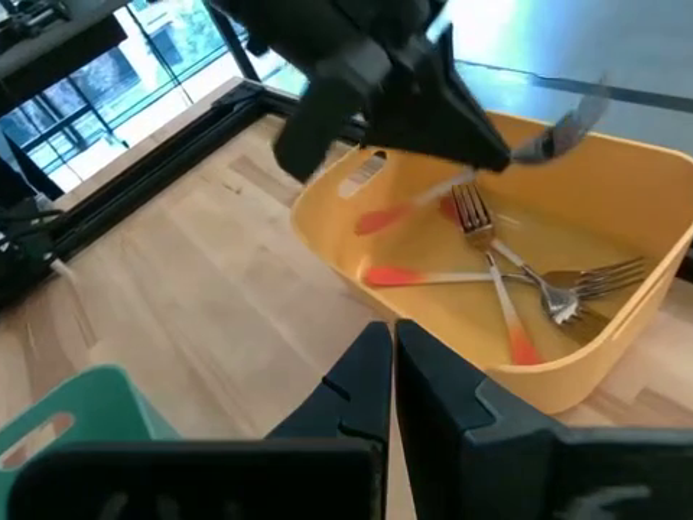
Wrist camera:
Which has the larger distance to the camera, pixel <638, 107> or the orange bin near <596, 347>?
pixel <638, 107>
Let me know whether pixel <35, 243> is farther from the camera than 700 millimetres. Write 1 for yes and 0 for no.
0
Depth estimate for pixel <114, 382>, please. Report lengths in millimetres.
281 millimetres
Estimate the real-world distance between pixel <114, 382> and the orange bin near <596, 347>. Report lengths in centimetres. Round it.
26 centimetres
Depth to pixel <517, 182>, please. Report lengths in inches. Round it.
13 inches
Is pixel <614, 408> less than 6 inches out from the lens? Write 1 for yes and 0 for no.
0
